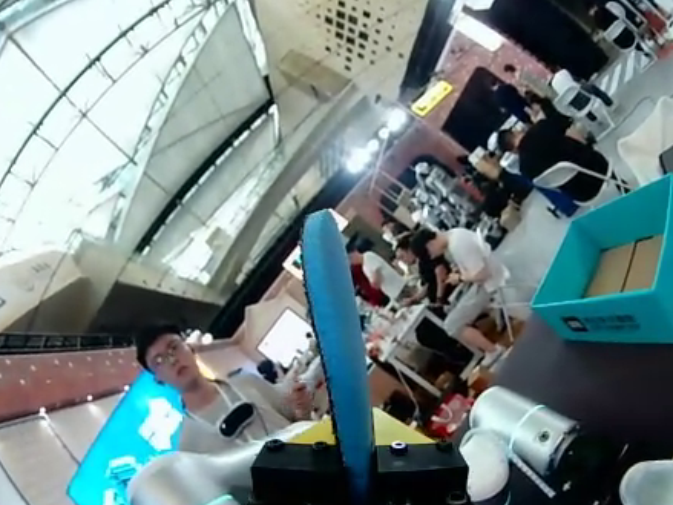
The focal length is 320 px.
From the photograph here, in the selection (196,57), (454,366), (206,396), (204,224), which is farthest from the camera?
(204,224)

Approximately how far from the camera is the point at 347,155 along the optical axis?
702.7cm

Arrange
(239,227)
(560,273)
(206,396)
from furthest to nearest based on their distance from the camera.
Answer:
1. (239,227)
2. (206,396)
3. (560,273)

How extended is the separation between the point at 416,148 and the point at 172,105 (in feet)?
15.465

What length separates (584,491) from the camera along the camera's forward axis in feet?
0.738

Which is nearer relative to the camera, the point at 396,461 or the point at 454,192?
the point at 396,461

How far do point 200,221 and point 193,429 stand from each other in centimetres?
573.7

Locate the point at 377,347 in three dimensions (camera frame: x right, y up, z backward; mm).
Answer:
(359, -828, -2719)

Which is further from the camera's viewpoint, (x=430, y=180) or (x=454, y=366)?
(x=430, y=180)

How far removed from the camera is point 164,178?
5021 mm

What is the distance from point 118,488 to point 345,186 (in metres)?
6.796

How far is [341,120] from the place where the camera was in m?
6.252

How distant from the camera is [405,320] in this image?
2.707m

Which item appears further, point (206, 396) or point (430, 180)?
point (430, 180)

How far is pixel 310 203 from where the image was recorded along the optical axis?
7.450 metres

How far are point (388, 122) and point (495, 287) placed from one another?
17.216ft

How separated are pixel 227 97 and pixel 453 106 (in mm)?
4303

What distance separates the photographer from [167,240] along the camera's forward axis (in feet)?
18.128

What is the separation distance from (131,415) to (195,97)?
202.92 inches

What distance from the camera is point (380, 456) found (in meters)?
0.072

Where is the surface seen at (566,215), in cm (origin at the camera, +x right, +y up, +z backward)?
(228.0, 44.3, -263.7)

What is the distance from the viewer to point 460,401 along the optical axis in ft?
5.667

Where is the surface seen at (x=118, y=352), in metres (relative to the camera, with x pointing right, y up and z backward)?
(-3.184, -1.309, -3.732)
